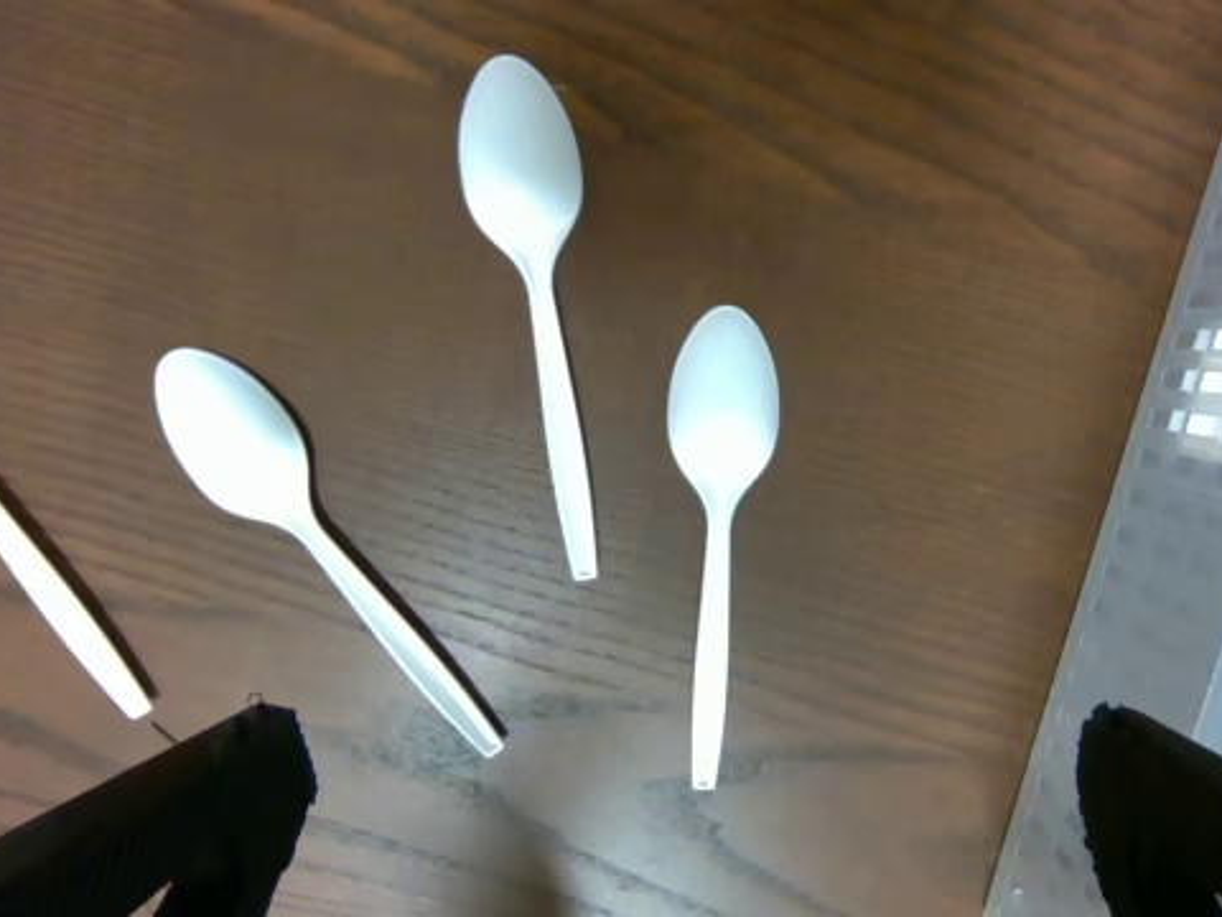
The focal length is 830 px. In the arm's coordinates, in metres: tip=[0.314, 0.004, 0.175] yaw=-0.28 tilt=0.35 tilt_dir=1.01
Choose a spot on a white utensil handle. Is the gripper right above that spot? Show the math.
White utensil handle: pixel (62, 610)
Spot straight below the gripper: (623, 491)
Error right in the image: about -0.184 m
Error up in the image: about -0.039 m
Image right, in the arm's axes = (cos(yaw), sin(yaw)) = (cos(-0.28), sin(-0.28)) = (0.961, -0.276)
Image up, in the arm's axes = (-sin(yaw), cos(yaw)) = (0.276, 0.961)
Move = error right * image right + error up * image up = -0.184 * (0.961, -0.276) + (-0.039) * (0.276, 0.961) = (-0.188, 0.013) m
Goal = tip + move = (0.314, 0.004) + (-0.188, 0.013) = (0.126, 0.017) m
Length of the move = sqrt((-0.188)^2 + 0.013^2) = 0.188 m
Lined up (within 0.02 m)? 0.188 >= 0.02, so no
